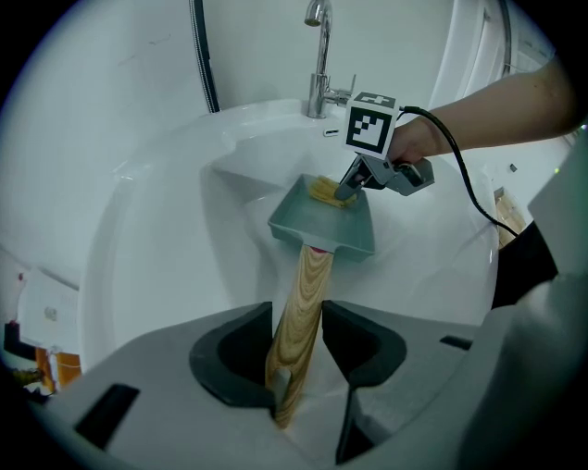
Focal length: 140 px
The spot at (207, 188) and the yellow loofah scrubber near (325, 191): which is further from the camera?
The yellow loofah scrubber near (325, 191), by depth.

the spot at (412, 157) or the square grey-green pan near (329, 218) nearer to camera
That's the spot at (412, 157).

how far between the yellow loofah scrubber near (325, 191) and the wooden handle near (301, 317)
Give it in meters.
~0.263 m

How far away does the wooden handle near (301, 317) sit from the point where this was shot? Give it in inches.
Roughly 3.7 in.

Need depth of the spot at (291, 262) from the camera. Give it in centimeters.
About 23.2 cm.

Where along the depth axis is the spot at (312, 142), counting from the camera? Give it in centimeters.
Close to 28.7 cm.

